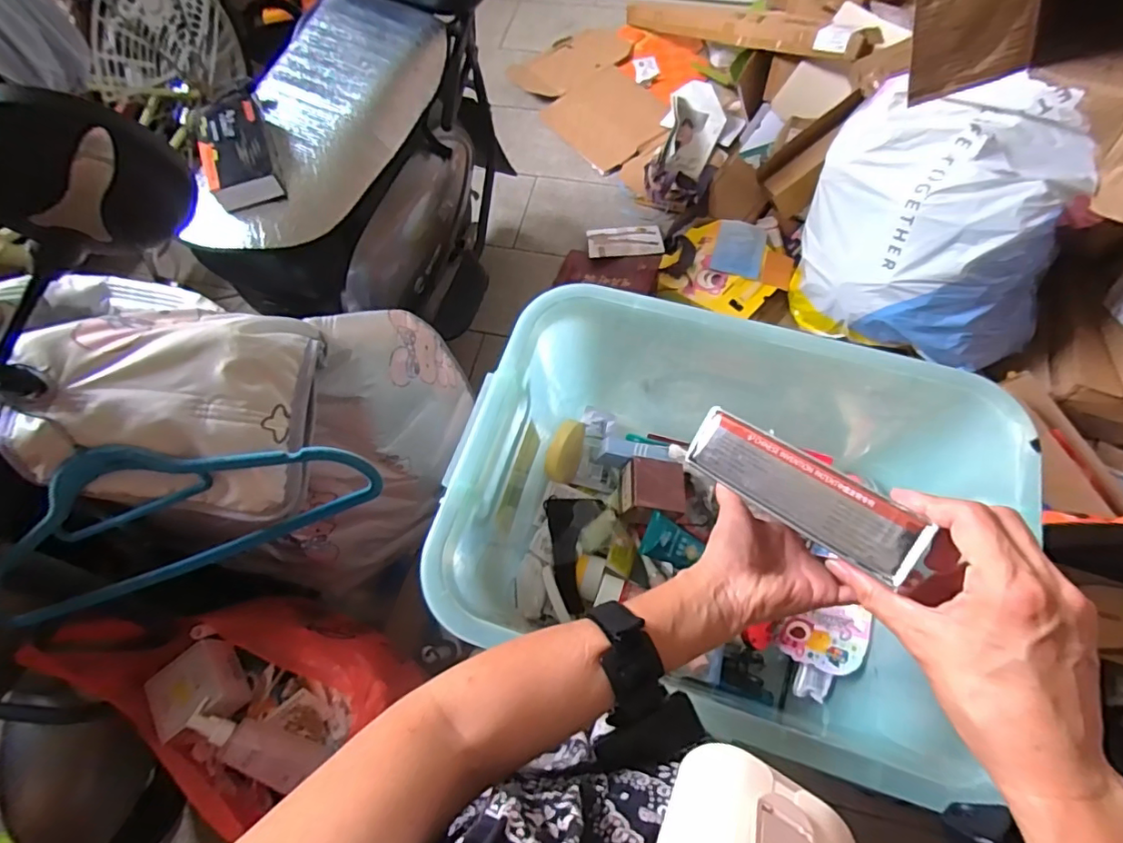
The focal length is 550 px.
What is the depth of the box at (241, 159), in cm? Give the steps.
Edge pixels: (219, 100), (255, 206)
Actual size ≈ 17.4 cm
Size in the image = √((255 − 219)² + (206 − 100)²) = 112 px
Depth = focal length × actual size ÷ size in the image = 550 × 17.4 ÷ 112 = 85.4 cm
